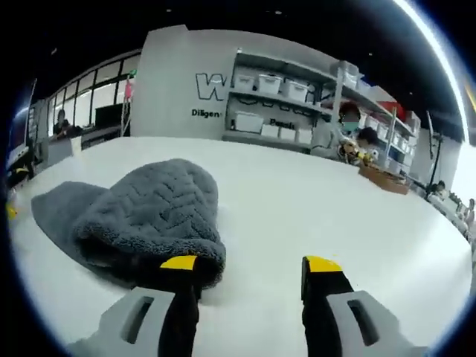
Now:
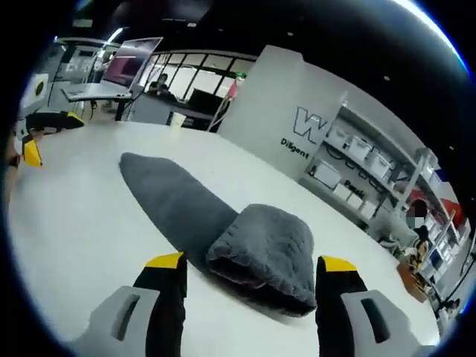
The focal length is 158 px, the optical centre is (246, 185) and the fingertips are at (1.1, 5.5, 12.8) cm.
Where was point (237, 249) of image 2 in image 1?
[85, 222]
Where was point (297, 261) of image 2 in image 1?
[168, 206]
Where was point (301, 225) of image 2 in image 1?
[178, 164]
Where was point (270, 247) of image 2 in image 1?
[131, 204]
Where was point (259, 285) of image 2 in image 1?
[132, 259]
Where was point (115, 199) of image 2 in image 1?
out of view
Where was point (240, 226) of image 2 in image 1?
[100, 198]
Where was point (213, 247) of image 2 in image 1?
[71, 232]
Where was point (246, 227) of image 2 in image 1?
[106, 196]
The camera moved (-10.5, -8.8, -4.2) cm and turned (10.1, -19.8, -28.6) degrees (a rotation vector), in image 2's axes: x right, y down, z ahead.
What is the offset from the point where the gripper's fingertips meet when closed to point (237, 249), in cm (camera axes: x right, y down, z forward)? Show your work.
Same point in image 1: (85, 222)
Lens distortion: too large to triangulate
Estimated depth ~ 16.9 cm
Right of the camera ~ -1.0 cm
Down from the camera ~ 7.3 cm
From the fingertips = (right, down, depth) - fingertips = (-1.0, 7.3, 16.9) - (1.1, 5.5, 12.8) = (-2.1, 1.8, 4.1) cm
Between the fingers? no
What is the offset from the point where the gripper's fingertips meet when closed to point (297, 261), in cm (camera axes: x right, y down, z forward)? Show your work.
Same point in image 1: (168, 206)
Lens distortion: too large to triangulate
Estimated depth ~ 20.0 cm
Right of the camera ~ 7.3 cm
Down from the camera ~ 10.9 cm
From the fingertips = (right, down, depth) - fingertips = (7.3, 10.9, 20.0) - (1.1, 5.5, 12.8) = (6.2, 5.4, 7.2) cm
Between the fingers? no
